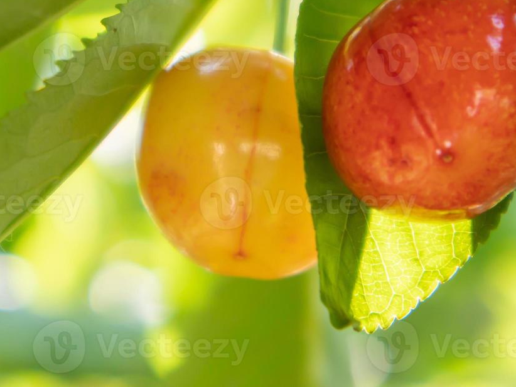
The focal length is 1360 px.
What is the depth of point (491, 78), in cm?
10.9
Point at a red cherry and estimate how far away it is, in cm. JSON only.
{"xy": [445, 97], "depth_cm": 10.9}
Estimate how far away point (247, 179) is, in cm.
12.6
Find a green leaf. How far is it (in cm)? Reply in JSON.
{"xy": [345, 225], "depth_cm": 11.7}
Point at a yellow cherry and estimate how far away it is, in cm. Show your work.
Pixel: (229, 163)
Edge pixels: (204, 52), (255, 277)
Span in pixels = √((255 - 204)² + (277 - 52)²) = 231 px
Physical span ≈ 2.2 cm
Depth = focal length · physical span / span in pixels = 1360 · 2.2 / 231 = 13.0 cm
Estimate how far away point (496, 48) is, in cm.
10.9
